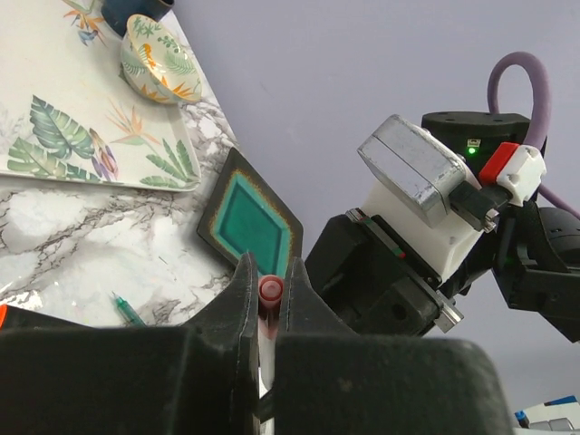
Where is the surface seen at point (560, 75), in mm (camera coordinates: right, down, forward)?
(376, -205, 492)

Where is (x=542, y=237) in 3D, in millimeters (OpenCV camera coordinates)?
(153, 10, 215)

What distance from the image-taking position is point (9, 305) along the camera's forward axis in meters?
0.24

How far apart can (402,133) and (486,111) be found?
1.566 ft

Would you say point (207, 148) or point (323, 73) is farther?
point (323, 73)

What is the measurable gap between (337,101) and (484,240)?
17.51 inches

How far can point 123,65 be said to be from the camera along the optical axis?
0.43 m

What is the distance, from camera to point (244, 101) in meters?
0.68

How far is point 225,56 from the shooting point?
2.238 ft

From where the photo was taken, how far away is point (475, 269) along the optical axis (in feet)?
0.77

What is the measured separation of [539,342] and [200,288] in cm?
57.4

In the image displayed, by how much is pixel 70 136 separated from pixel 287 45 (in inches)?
16.61

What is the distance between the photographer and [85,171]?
0.35m

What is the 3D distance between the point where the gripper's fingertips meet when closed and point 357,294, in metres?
0.07

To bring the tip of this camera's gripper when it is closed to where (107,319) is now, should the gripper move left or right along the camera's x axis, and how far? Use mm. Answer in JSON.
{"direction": "left", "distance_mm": 157}

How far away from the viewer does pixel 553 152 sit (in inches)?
20.14

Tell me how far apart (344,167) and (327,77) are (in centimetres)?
15.8

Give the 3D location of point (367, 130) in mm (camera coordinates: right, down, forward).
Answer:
(128, -157, 607)

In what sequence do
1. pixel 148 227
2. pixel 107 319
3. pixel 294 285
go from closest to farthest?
pixel 294 285 → pixel 107 319 → pixel 148 227

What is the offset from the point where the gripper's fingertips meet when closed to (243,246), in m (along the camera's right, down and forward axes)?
(-0.064, 0.017, 0.362)

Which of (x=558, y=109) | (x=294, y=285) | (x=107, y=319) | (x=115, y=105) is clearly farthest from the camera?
(x=558, y=109)

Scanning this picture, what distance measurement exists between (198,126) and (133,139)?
0.16 metres

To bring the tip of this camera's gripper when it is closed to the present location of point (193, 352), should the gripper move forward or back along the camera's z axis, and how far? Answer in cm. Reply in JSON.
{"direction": "back", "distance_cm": 11.0}

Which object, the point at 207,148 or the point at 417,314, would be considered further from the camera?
the point at 207,148

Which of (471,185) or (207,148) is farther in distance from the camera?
(207,148)

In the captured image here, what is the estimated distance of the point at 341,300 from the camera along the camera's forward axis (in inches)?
8.17

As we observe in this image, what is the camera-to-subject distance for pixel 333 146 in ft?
2.08
